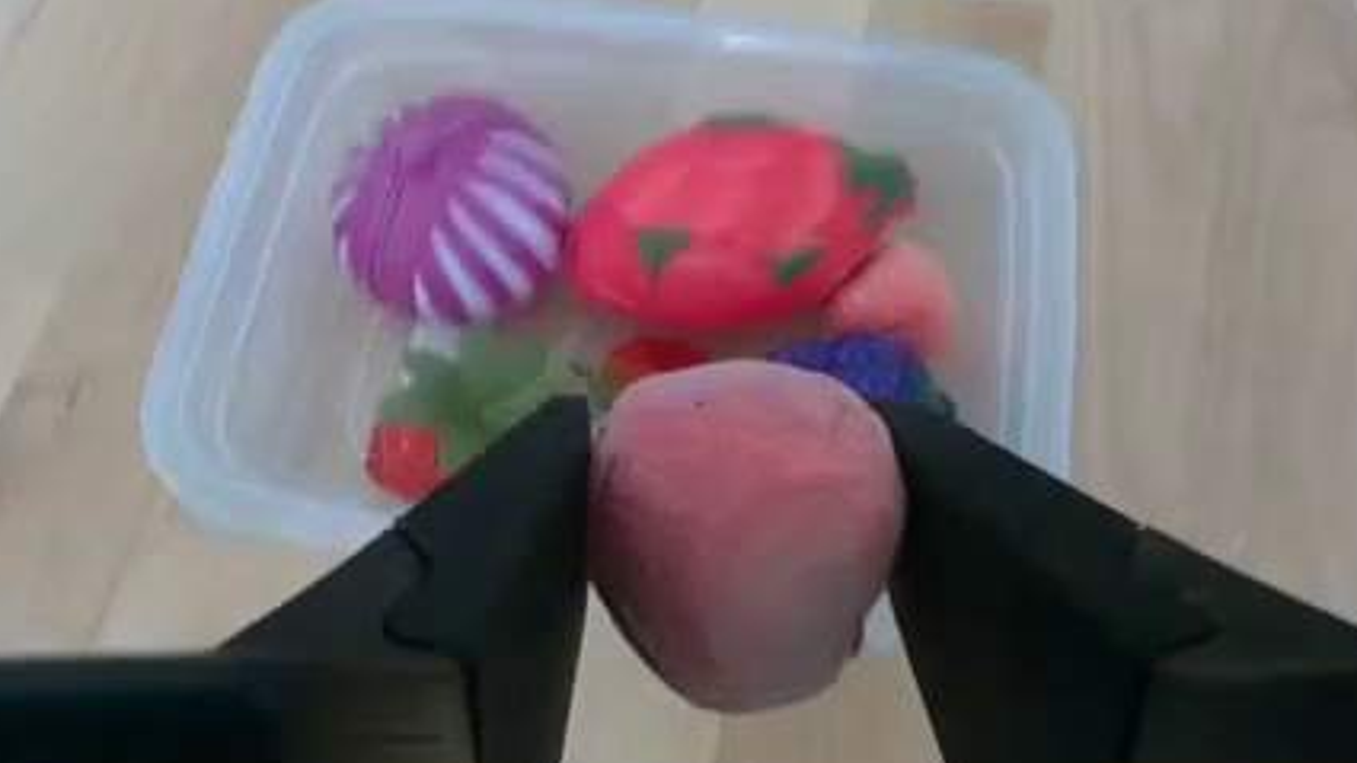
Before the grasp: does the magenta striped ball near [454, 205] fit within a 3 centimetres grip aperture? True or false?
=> False
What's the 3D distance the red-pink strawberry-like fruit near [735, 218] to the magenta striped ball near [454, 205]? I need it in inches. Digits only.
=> 2.4
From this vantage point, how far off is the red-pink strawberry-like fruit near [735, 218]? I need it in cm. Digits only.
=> 21.1
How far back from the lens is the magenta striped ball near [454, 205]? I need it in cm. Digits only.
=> 22.1
